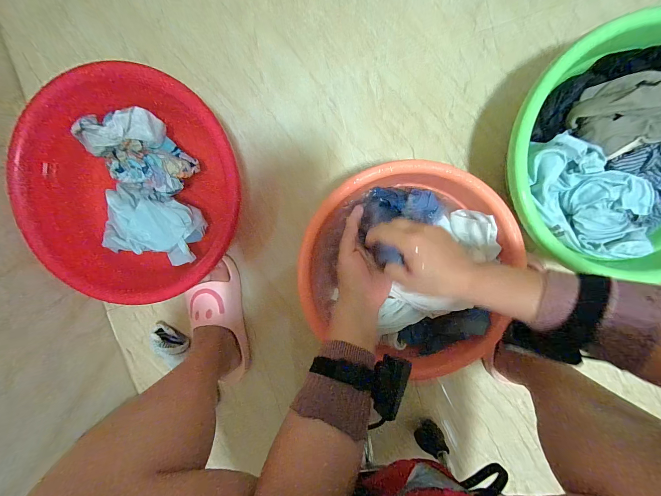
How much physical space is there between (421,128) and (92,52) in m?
0.635

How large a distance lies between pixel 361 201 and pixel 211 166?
0.286 metres

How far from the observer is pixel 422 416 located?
586 millimetres

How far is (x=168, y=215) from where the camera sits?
472 mm

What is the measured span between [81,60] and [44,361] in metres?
0.550

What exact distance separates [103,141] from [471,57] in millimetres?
644

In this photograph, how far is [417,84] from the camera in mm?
514

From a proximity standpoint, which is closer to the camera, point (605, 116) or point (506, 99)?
point (605, 116)

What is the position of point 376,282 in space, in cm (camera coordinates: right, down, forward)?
(6.3, 4.8, 38.5)

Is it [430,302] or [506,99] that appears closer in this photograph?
[430,302]

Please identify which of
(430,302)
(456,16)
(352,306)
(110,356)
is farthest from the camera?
(110,356)

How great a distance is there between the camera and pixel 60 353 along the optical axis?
51.2cm

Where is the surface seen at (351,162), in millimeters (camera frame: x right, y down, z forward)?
(40, -164, 538)

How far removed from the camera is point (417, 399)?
0.595m

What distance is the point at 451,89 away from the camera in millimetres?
510

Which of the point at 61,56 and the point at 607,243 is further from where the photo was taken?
the point at 61,56

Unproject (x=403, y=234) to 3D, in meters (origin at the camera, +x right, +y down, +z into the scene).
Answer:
(0.088, -0.017, 0.338)

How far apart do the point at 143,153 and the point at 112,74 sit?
0.113 metres

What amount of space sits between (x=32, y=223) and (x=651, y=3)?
1073mm

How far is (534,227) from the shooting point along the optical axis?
411 mm

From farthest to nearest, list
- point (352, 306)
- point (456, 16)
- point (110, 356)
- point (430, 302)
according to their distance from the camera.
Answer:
1. point (110, 356)
2. point (456, 16)
3. point (430, 302)
4. point (352, 306)

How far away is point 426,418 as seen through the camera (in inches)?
22.97

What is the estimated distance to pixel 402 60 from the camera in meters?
0.511
